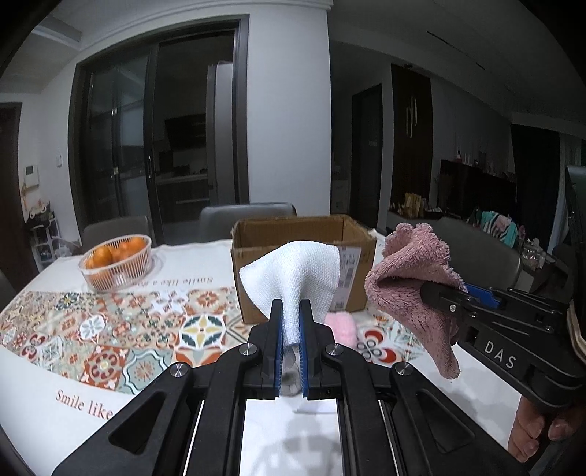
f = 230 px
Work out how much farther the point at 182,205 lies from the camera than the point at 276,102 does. Depth difference is 1.87 m.
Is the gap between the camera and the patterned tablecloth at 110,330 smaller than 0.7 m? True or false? true
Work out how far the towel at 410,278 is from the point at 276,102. About 1.52 m, straight-line.
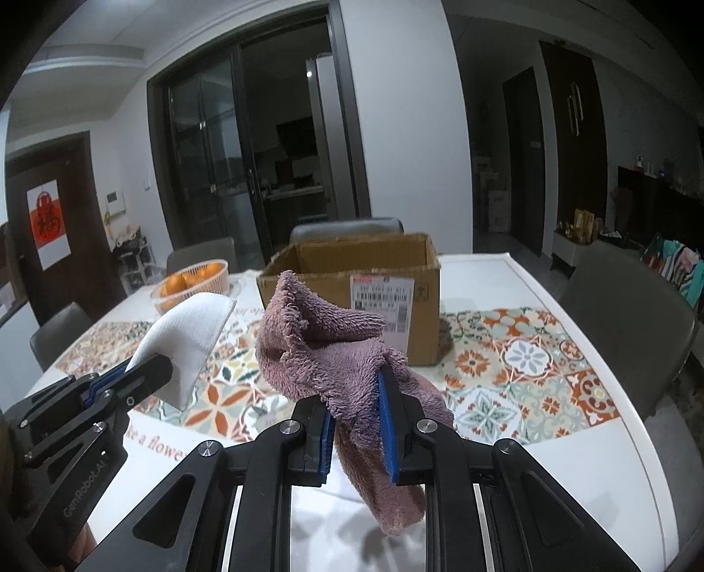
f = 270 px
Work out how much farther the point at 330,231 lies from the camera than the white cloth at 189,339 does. Depth difference is 0.67 m.
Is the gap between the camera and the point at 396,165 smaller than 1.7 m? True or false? true
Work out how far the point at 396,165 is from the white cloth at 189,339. About 1.45 m, straight-line.
